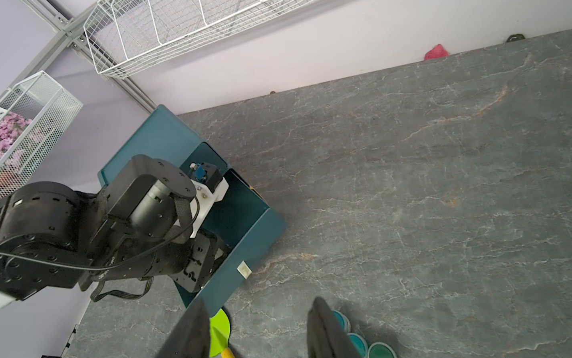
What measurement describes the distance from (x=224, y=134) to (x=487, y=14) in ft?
1.984

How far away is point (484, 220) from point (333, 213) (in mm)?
212

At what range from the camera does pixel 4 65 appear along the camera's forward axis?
1.826 ft

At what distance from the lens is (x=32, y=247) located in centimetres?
19.2

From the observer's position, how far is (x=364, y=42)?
0.584m

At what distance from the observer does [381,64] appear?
0.620m

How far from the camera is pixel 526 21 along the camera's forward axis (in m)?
0.501

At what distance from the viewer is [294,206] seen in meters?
0.549

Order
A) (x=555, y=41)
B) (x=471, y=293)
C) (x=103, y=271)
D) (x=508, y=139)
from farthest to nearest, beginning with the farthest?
(x=555, y=41)
(x=508, y=139)
(x=471, y=293)
(x=103, y=271)

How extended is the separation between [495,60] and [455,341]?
18.04 inches

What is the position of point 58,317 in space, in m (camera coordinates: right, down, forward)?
(-0.585, 0.330, 0.647)

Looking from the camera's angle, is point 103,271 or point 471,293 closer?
point 103,271

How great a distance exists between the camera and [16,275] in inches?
7.37

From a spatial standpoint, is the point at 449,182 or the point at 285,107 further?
the point at 285,107

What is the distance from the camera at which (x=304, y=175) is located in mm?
575

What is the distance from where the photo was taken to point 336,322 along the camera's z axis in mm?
88

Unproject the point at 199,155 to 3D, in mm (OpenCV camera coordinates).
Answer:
(-135, -34, 402)

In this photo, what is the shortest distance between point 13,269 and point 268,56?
0.607 meters

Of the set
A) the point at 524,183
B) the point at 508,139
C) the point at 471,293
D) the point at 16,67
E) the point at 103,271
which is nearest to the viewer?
the point at 103,271

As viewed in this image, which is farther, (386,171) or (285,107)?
(285,107)

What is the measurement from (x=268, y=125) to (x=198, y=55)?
263 mm

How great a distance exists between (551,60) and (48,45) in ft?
3.550

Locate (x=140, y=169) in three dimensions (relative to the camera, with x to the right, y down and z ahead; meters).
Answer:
(-0.133, -0.008, 0.230)
